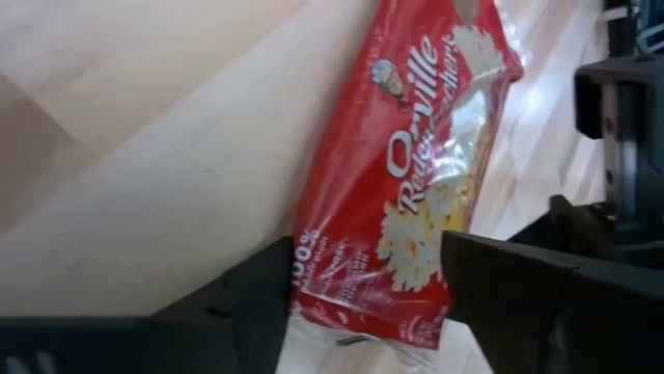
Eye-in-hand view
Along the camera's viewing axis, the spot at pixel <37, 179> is 6 cm out.
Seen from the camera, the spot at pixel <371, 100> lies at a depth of 10 cm.
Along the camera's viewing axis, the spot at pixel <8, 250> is 6 cm out.
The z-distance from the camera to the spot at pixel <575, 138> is 31 cm.
